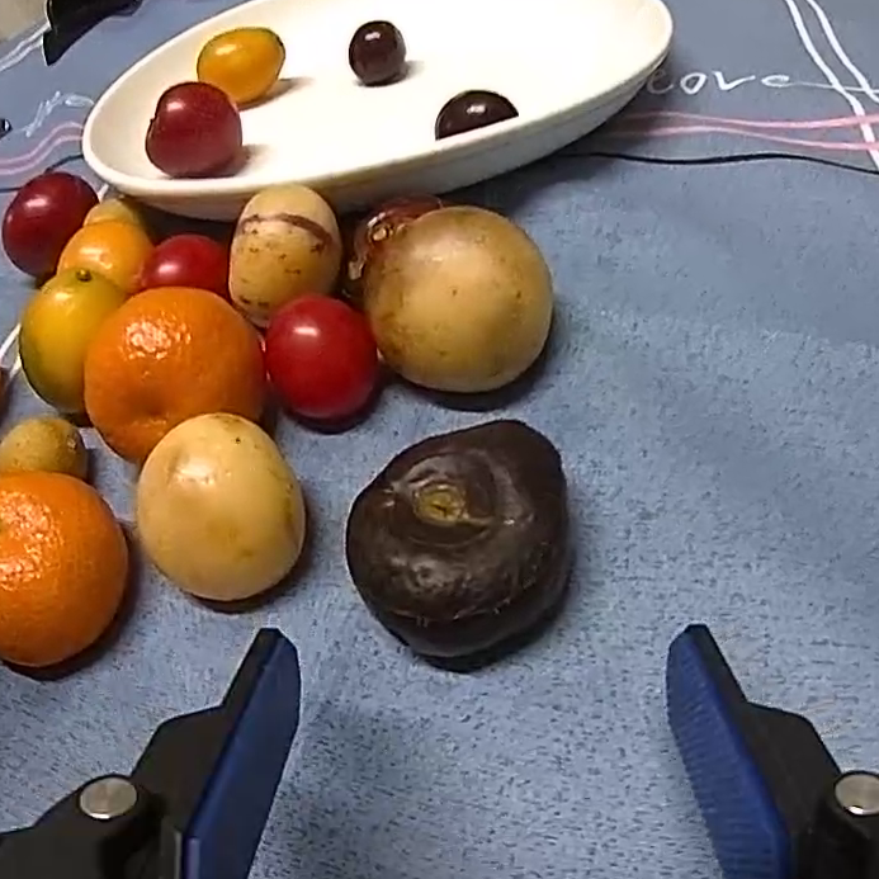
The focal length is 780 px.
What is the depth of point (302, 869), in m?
0.119
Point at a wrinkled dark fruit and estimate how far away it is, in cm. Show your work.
Pixel: (458, 539)
Endpoints: (352, 578), (571, 520)
Apparent size = sqrt((571 - 352)**2 + (578 - 520)**2) = 227 px
Real size ~ 4.1 cm
Depth = focal length * real size / apparent size = 780 * 4.1 / 227 = 14.1 cm
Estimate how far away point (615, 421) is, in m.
0.179
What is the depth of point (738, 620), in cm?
14.2
